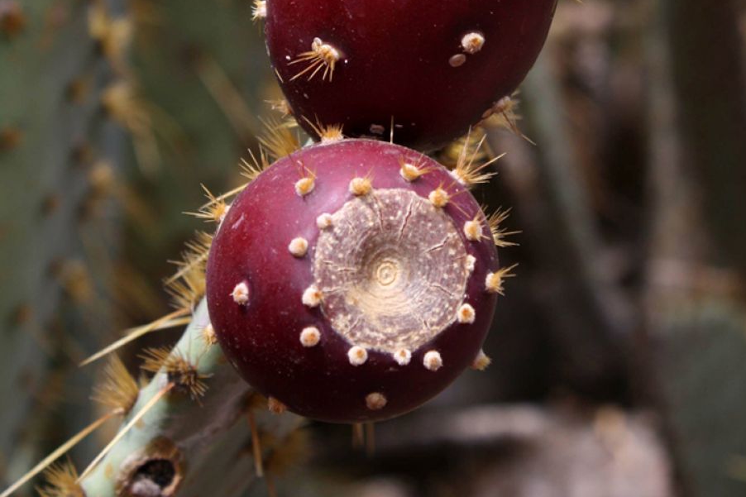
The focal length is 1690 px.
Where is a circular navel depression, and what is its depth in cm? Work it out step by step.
Pixel: (390, 270)
Edge pixels: (387, 352), (394, 189)
Apparent span = √((394 - 387)² + (352 - 189)²) = 163 px
True span ≈ 2.5 cm
Depth = focal length · true span / apparent span = 1690 · 2.5 / 163 = 25.9 cm
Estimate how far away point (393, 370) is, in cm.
25.5
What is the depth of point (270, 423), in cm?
31.8
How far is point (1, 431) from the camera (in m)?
0.47
